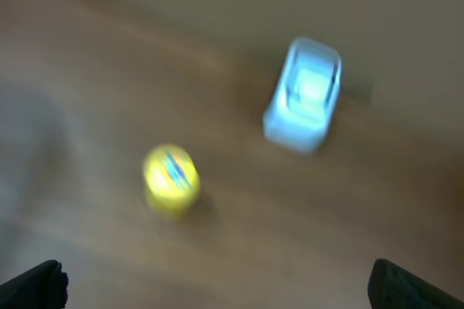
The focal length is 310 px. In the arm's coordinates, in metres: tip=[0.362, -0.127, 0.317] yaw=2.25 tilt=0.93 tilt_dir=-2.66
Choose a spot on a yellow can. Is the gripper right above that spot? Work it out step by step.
Yellow can: pixel (171, 174)
Spot straight below the gripper: (148, 304)
Offset right in the picture: about 0.005 m
Offset up in the picture: about 0.135 m
Picture right, in the arm's axes = (cos(yaw), sin(yaw)) = (cos(2.25), sin(2.25)) = (-0.628, 0.778)
Picture up, in the arm's axes = (-sin(yaw), cos(yaw)) = (-0.778, -0.628)
Move = offset right * picture right + offset up * picture up = 0.005 * (-0.628, 0.778) + 0.135 * (-0.778, -0.628) = (-0.108, -0.081) m
Target = tip + move = (0.362, -0.127) + (-0.108, -0.081) = (0.254, -0.208) m
Length of the move = sqrt((-0.108)^2 + (-0.081)^2) = 0.135 m
Lined up (within 0.02 m)? 0.135 >= 0.02, so no
